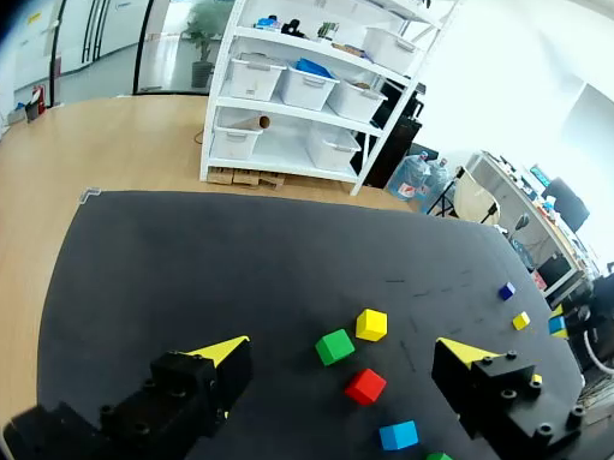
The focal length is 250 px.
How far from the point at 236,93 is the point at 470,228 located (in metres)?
1.272

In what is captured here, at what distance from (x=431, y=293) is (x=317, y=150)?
4.650 ft

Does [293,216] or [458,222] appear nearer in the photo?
[293,216]

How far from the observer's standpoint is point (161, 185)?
1390 mm

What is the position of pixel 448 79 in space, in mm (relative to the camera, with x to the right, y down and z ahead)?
(1360, -1579, 1945)

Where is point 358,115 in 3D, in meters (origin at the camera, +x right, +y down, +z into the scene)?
(0.303, -0.724, 1.457)

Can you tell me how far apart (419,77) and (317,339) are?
5.274 ft

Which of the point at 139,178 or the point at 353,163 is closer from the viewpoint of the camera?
the point at 139,178

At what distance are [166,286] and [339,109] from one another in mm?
1449

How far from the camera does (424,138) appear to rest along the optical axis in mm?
2389

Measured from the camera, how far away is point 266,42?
1.323 m

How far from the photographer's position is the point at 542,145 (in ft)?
7.442

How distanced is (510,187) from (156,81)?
4.569 metres

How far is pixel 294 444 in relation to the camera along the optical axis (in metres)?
0.187

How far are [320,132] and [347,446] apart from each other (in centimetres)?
175.1

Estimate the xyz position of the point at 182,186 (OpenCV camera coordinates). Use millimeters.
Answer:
(-789, -278, 1439)

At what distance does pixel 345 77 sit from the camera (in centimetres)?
161.5

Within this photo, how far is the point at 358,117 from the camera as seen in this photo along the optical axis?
146.7cm

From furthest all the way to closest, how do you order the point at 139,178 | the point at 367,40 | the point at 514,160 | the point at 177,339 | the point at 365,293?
the point at 514,160
the point at 139,178
the point at 367,40
the point at 365,293
the point at 177,339

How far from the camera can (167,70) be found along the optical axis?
223.1cm

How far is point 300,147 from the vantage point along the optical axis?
1.811m

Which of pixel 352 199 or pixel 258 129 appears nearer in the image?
pixel 258 129

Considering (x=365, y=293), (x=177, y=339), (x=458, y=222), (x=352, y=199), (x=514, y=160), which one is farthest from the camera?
(x=514, y=160)
